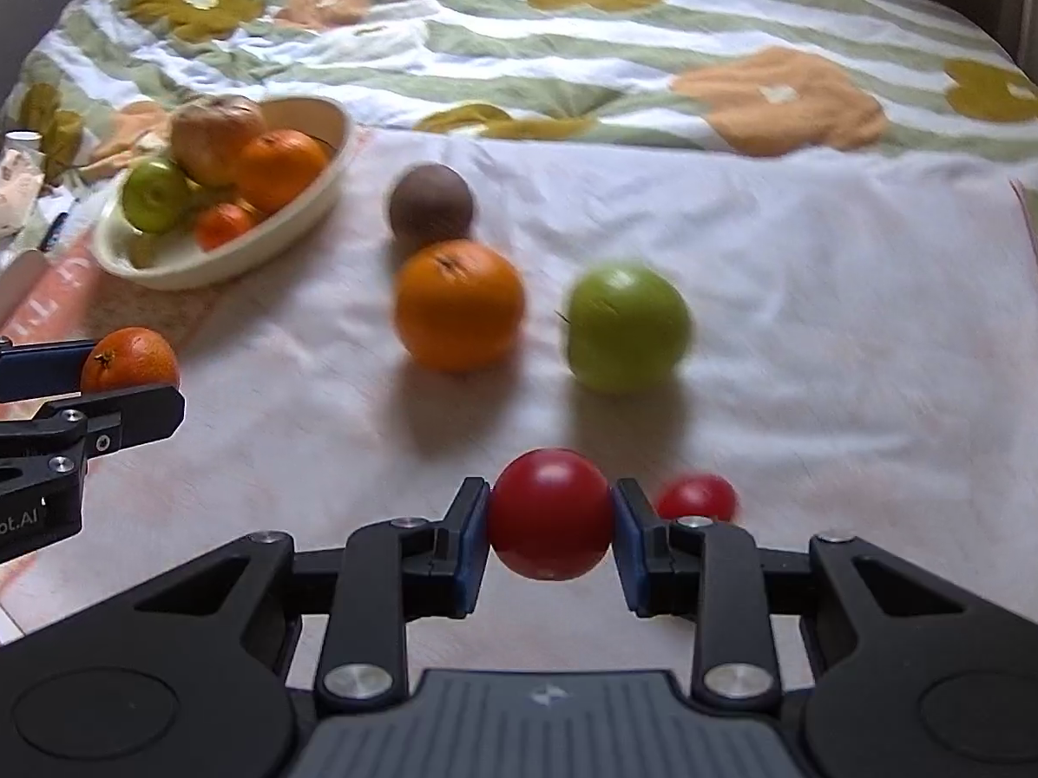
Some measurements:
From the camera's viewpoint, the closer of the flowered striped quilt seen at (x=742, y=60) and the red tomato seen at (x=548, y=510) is the red tomato.
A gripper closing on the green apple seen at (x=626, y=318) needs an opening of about 5 centimetres.
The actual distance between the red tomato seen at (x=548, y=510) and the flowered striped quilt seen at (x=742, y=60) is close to 88 centimetres.
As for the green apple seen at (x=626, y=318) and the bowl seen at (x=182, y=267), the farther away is the bowl.
